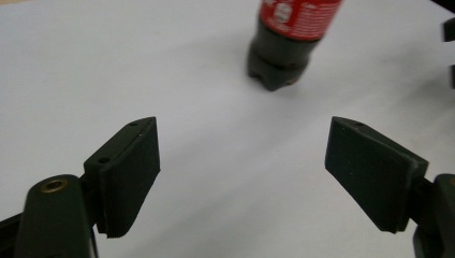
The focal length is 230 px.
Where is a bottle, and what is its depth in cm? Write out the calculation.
Pixel: (284, 37)
Opposite edges: (258, 19), (312, 49)
Span in the image = sqrt((312 - 258)^2 + (49 - 19)^2) = 62 px
Actual span: about 5.3 cm
Depth = focal length * actual span / span in the image = 230 * 5.3 / 62 = 19.7 cm
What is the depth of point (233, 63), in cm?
25.1
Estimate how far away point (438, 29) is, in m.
0.355
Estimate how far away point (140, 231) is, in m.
0.152
